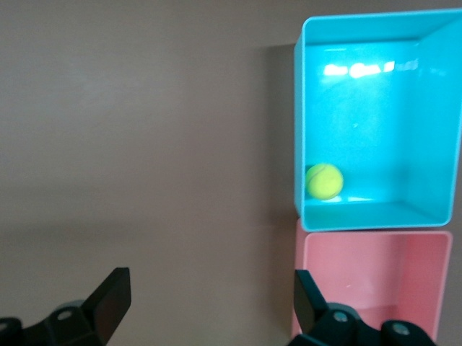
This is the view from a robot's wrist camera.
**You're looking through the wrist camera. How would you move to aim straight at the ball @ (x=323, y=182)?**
6.6 inches to the right / 0.4 inches up

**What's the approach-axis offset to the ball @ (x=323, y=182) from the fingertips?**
12.3 inches

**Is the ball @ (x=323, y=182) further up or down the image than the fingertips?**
up

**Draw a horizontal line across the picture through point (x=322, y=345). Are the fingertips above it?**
yes

